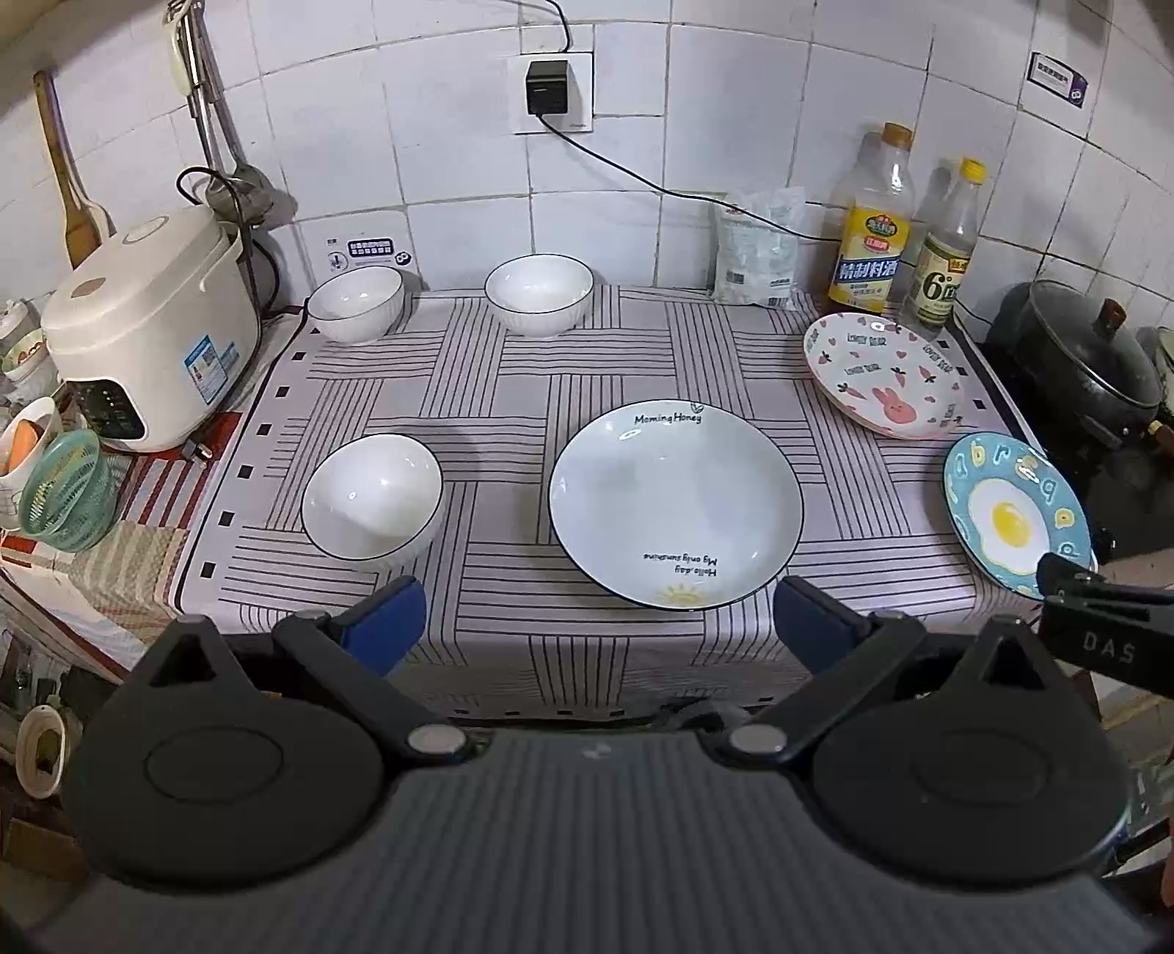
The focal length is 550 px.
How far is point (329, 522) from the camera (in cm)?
39.8
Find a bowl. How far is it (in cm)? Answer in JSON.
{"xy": [540, 296], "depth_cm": 61.0}
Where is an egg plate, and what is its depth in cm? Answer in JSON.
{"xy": [1017, 511], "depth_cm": 42.3}
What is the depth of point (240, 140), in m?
0.47
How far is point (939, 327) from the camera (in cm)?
58.5
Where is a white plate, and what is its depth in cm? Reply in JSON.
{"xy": [674, 501], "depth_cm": 44.8}
